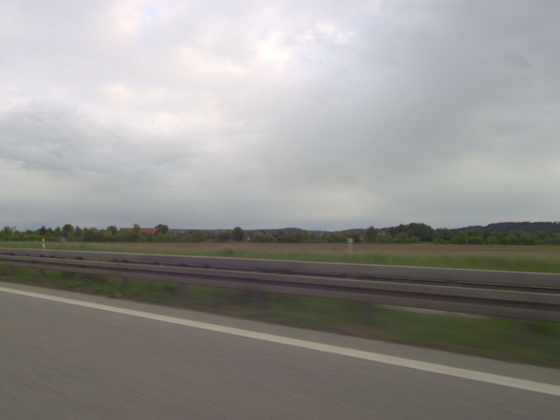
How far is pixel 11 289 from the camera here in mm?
10954

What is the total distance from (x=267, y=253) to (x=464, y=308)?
22.2 meters

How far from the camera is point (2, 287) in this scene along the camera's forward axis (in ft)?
36.9

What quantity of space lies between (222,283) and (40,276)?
7.37m

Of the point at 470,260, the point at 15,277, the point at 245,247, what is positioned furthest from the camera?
the point at 245,247

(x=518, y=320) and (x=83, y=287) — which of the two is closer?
(x=518, y=320)

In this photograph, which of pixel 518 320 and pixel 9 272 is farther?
pixel 9 272

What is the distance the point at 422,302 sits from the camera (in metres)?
6.32

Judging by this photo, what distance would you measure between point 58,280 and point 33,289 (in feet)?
4.11

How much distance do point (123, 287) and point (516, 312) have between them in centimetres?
822

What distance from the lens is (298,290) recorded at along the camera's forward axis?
7.41 m

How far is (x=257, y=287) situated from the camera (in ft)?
25.7

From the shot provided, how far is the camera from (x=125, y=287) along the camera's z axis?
11.0 metres

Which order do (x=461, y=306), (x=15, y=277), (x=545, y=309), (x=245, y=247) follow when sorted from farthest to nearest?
(x=245, y=247) → (x=15, y=277) → (x=461, y=306) → (x=545, y=309)

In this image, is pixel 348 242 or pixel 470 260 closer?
pixel 470 260

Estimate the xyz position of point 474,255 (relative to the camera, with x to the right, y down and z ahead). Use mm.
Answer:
(9116, 2135, 23199)

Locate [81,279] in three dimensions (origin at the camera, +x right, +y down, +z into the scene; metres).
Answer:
(-5.35, 1.81, 11.82)

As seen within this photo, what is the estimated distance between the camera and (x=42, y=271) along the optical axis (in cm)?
1190

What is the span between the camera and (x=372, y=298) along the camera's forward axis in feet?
21.8

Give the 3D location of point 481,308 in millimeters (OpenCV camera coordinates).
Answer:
(2434, 1177, 5956)

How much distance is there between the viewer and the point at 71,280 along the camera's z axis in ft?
40.3

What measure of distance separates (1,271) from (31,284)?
492cm

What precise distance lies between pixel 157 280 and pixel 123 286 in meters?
1.57
